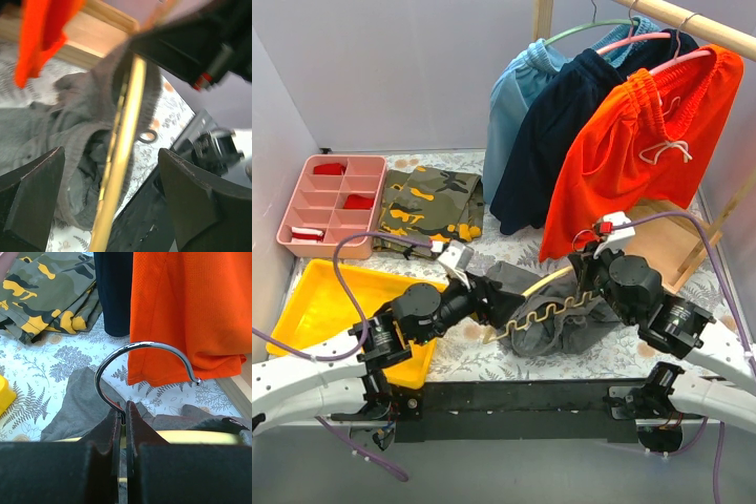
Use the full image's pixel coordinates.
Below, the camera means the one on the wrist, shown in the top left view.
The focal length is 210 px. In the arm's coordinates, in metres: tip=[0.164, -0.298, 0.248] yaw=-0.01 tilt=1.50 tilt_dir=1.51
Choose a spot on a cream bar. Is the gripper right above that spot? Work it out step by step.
Cream bar: pixel (122, 168)
Where the gripper would land: (33, 212)
Offset right in the image: about 0.019 m
Offset up in the image: about -0.003 m
Image right, in the arm's axes = (cos(yaw), sin(yaw)) = (cos(-0.01), sin(-0.01)) = (1.000, -0.010)
Image up, in the arm's axes = (-sin(yaw), cos(yaw)) = (0.010, 1.000)
Move = offset right * image right + offset up * image up = 0.019 * (1.000, -0.010) + (-0.003) * (0.010, 1.000) = (0.019, -0.003) m
Goal = tip + move = (0.164, -0.298) + (0.019, -0.003) = (0.183, -0.301) m
Distance to move = sqrt(0.019^2 + (-0.003)^2) = 0.019 m
Lined up (within 0.02 m)? 0.019 < 0.02, so yes
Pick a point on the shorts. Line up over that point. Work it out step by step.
Shorts: pixel (49, 131)
Where the gripper would land: (33, 212)
Offset right in the image: about -0.016 m, ignoring height (the point only appears right of the landing spot because of the viewpoint)
Offset up in the image: about 0.101 m
Image right, in the arm's axes = (cos(yaw), sin(yaw)) = (cos(-0.01), sin(-0.01)) = (1.000, -0.010)
Image up, in the arm's axes = (-sin(yaw), cos(yaw)) = (0.010, 1.000)
Move = offset right * image right + offset up * image up = -0.016 * (1.000, -0.010) + 0.101 * (0.010, 1.000) = (-0.015, 0.101) m
Goal = tip + move = (0.164, -0.298) + (-0.015, 0.101) = (0.149, -0.197) m
Distance to move = sqrt((-0.015)^2 + 0.101^2) = 0.102 m
Lined up already (within 0.02 m)? 0.102 >= 0.02, so no
